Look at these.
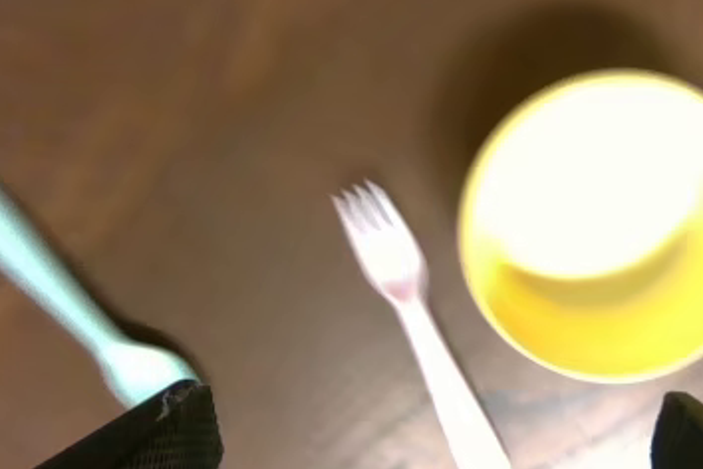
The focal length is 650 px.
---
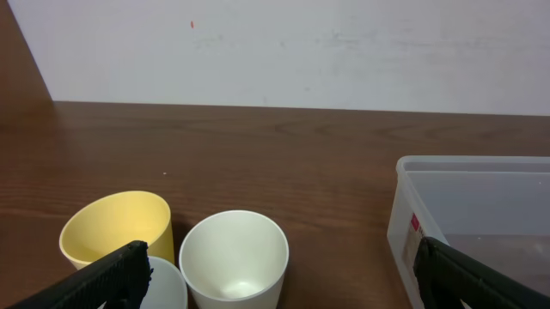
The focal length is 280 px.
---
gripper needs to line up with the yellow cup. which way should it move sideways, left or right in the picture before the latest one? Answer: right
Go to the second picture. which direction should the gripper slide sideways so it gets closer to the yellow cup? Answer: left
